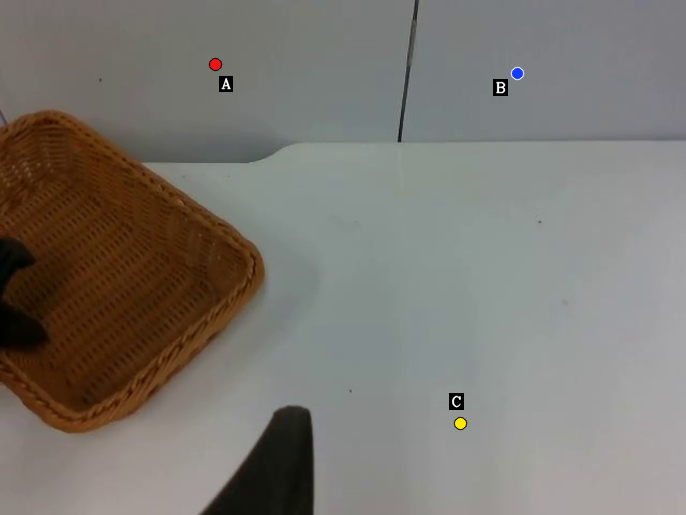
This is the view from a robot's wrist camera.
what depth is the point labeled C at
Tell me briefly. 50.3 cm from the camera.
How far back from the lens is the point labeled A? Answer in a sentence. I'd estimate 60.6 cm.
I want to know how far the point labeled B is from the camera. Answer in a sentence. The depth is 62.1 cm.
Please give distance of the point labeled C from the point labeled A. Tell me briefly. Looks like 38.5 cm.
